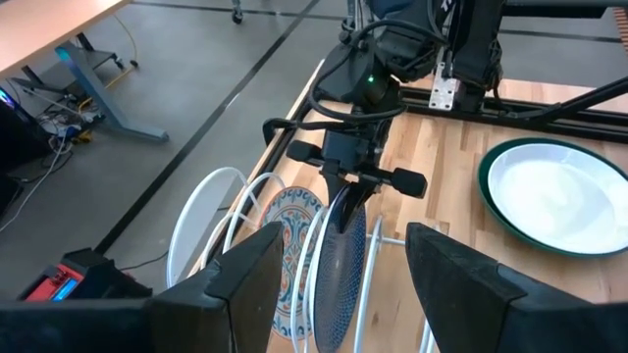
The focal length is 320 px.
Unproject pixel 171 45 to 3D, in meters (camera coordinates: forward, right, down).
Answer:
(2.836, -1.310, -1.204)

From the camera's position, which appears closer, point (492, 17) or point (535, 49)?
point (492, 17)

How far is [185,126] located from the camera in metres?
2.125

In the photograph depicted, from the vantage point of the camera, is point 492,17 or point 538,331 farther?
point 492,17

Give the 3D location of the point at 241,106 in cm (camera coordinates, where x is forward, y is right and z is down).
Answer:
(220.4, -52.0, -50.6)

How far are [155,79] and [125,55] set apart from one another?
1.685ft

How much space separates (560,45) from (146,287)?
2999 millimetres

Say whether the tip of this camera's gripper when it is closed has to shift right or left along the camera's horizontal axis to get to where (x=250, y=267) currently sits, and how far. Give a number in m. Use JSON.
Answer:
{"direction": "left", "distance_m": 0.025}

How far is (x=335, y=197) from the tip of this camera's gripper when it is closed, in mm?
298

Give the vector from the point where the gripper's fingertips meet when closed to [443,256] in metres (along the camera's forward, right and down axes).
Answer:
(-0.029, 0.022, 0.000)

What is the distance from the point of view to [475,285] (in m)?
0.067

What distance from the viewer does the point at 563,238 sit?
496 millimetres

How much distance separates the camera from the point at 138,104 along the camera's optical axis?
233.4 cm

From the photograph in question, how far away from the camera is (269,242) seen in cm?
8.6

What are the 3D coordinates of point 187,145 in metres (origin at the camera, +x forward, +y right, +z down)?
(2.006, -0.816, -0.213)

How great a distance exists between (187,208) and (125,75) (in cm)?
282.6

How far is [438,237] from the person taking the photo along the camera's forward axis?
9.1 centimetres

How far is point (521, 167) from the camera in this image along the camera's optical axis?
0.589 metres

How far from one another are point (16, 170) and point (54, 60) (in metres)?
1.165

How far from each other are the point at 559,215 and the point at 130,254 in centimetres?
170.4

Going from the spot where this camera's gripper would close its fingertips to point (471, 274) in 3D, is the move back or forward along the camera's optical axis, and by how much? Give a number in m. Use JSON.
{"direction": "back", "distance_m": 0.040}

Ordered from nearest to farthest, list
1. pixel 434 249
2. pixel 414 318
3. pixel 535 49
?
1. pixel 434 249
2. pixel 414 318
3. pixel 535 49

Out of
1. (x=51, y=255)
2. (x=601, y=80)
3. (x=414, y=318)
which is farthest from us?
(x=601, y=80)

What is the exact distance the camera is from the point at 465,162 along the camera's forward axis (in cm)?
63.1

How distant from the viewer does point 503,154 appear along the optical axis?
1.922 ft

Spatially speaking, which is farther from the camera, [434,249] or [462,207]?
[462,207]

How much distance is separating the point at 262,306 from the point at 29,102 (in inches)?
128.13
